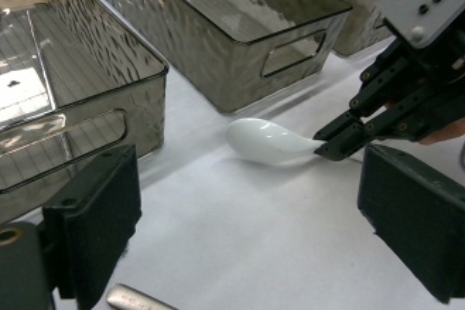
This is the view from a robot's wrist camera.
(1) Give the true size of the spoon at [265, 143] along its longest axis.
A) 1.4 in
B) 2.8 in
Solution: B)
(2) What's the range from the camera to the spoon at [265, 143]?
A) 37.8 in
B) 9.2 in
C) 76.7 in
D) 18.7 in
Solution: B)
